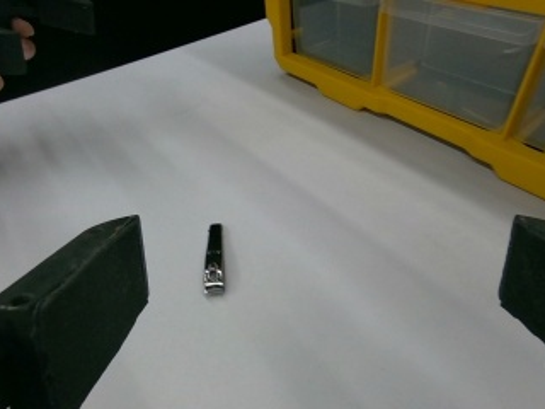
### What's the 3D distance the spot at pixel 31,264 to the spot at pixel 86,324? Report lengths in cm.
Roughly 22.1 cm.

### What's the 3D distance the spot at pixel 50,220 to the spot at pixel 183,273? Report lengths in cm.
Roughly 12.6 cm.

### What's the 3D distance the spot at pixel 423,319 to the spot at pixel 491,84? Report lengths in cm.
Roughly 17.3 cm.

